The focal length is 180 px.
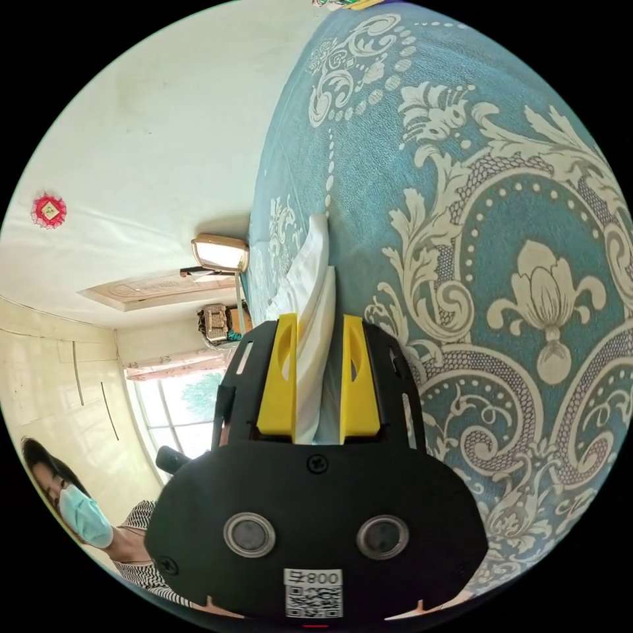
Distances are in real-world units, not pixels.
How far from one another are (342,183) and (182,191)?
3.190 ft

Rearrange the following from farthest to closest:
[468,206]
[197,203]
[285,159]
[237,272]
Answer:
[237,272] → [197,203] → [285,159] → [468,206]

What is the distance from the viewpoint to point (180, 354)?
129.83 inches

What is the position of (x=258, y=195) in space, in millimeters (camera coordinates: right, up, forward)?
(-284, 581, 717)

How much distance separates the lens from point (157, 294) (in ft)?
6.82

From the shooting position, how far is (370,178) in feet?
0.49

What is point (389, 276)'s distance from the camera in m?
0.16

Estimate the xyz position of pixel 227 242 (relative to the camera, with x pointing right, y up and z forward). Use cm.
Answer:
(-63.4, 53.7, 112.4)

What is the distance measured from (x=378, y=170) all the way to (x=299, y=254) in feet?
0.73

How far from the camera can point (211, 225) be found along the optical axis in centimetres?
99.5

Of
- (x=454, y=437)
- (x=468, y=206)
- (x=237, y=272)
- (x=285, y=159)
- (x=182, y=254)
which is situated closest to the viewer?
(x=468, y=206)

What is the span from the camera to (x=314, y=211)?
11.01 inches

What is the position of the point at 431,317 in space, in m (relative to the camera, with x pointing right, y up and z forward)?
(0.085, 0.002, 0.124)

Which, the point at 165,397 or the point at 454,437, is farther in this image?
the point at 165,397

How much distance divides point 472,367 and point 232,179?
106.5 cm

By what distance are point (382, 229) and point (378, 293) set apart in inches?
2.44

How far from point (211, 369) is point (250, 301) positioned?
292.1 centimetres

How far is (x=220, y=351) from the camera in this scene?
3.63 m

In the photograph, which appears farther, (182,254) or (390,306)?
(182,254)

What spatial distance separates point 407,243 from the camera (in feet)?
0.43

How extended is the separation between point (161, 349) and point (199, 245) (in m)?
3.50

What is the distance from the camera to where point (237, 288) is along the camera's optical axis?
154.4cm

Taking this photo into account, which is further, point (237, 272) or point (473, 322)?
point (237, 272)
